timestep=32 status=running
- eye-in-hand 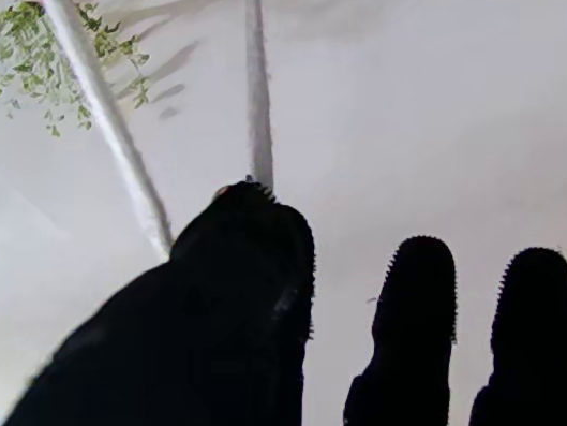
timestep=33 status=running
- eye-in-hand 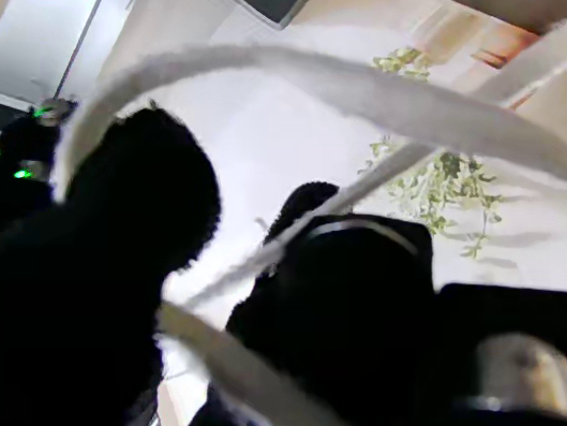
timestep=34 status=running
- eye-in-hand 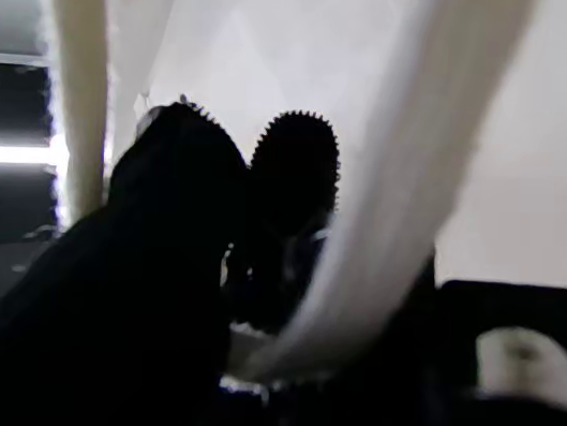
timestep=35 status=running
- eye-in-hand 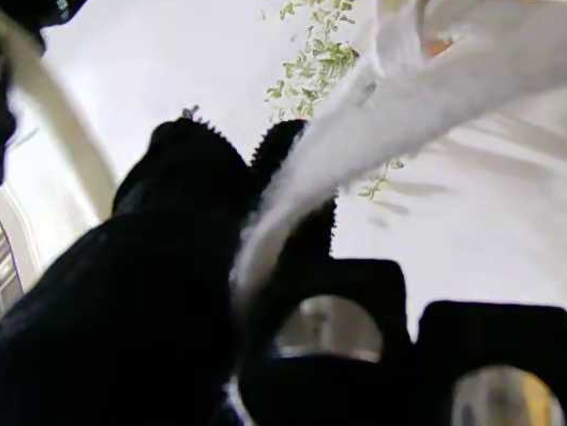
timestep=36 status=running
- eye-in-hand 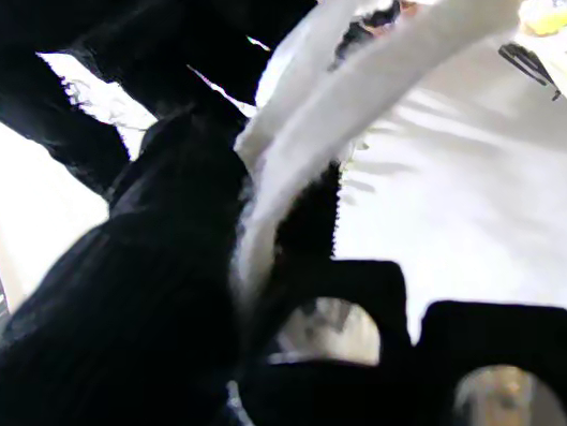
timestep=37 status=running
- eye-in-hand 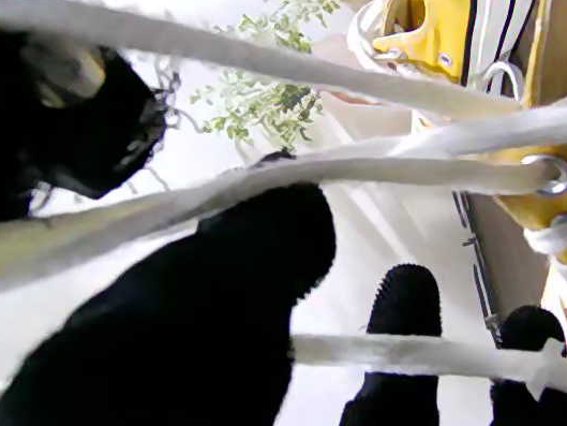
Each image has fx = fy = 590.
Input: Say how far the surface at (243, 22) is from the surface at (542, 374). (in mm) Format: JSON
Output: {"answer_mm": 495}
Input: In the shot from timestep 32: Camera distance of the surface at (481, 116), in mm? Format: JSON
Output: {"answer_mm": 413}
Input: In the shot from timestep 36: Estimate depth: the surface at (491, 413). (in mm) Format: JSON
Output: {"answer_mm": 78}
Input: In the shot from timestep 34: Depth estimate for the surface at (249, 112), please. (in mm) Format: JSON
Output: {"answer_mm": 627}
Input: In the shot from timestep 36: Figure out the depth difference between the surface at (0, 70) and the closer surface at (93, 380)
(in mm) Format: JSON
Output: {"answer_mm": 117}
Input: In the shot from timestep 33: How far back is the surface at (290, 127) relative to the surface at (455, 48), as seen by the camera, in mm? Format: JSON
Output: {"answer_mm": 114}
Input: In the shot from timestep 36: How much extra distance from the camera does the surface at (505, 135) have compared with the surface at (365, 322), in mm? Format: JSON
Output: {"answer_mm": 380}
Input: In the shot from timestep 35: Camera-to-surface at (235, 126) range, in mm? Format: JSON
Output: {"answer_mm": 576}
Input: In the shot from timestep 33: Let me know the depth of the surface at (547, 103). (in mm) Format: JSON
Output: {"answer_mm": 468}
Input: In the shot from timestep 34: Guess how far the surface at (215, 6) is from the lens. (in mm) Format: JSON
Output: {"answer_mm": 710}
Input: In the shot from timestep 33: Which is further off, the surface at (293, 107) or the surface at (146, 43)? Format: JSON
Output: {"answer": "surface at (146, 43)"}
